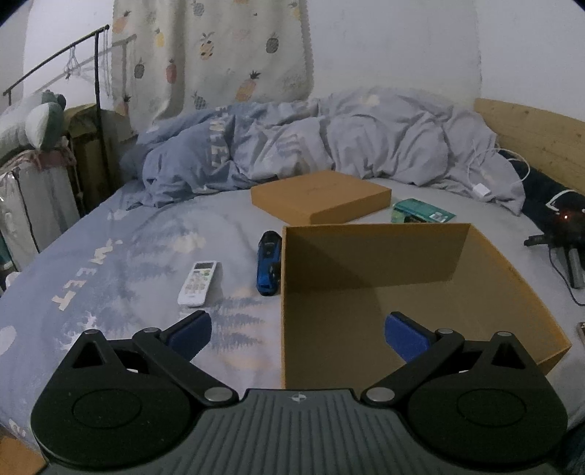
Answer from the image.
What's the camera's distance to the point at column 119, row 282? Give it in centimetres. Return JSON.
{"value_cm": 45.0}
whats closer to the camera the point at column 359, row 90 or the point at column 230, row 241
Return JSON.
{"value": "point at column 230, row 241"}
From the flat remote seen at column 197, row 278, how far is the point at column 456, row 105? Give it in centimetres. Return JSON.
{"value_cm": 135.0}
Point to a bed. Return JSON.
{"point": [110, 263]}
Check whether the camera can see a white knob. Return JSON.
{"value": false}
